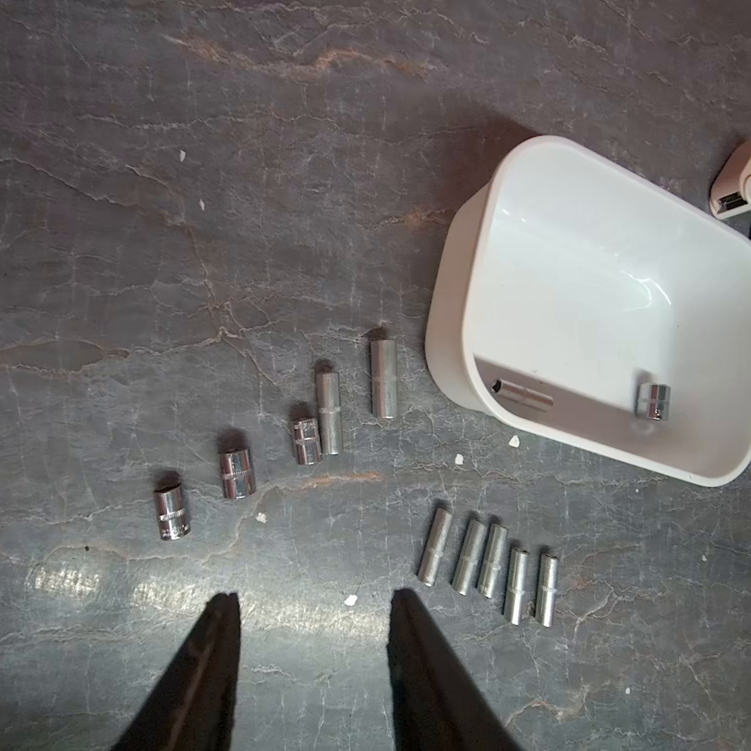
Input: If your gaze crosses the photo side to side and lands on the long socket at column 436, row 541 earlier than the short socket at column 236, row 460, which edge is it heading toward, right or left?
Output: left
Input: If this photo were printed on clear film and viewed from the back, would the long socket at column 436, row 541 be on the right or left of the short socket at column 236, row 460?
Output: left
